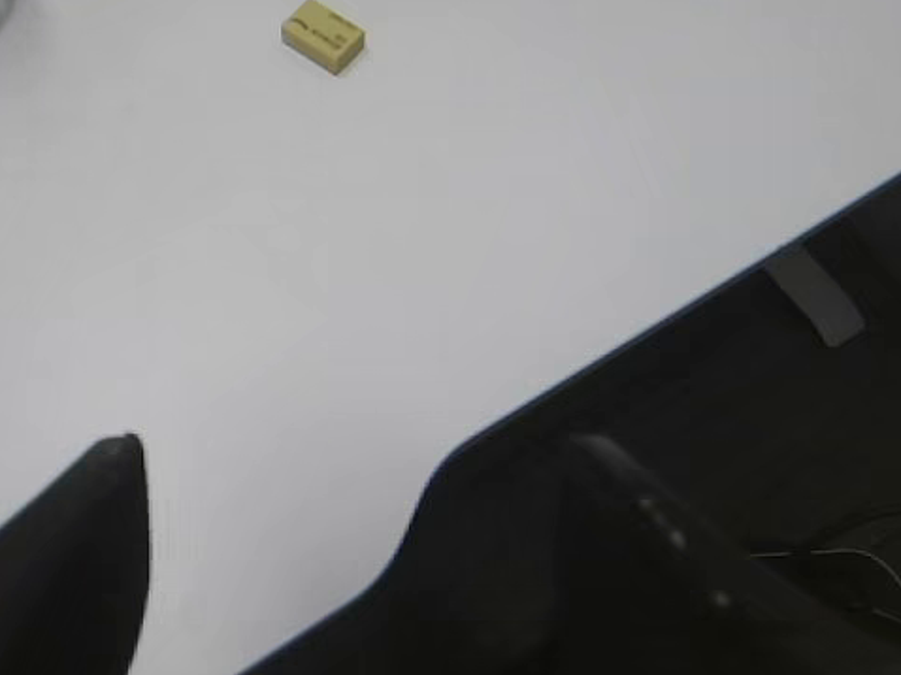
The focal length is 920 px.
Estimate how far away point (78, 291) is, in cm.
35.8
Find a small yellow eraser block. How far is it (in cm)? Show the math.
Position in the image: (317, 32)
Edges: (290, 15), (354, 55)
Apparent size = √((354 - 290)² + (55 - 15)²) = 75 px
Actual size ≈ 3.4 cm
Depth = focal length × actual size / apparent size = 920 × 3.4 / 75 = 41.7 cm
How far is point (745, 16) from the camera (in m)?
0.415
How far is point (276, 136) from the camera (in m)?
0.389
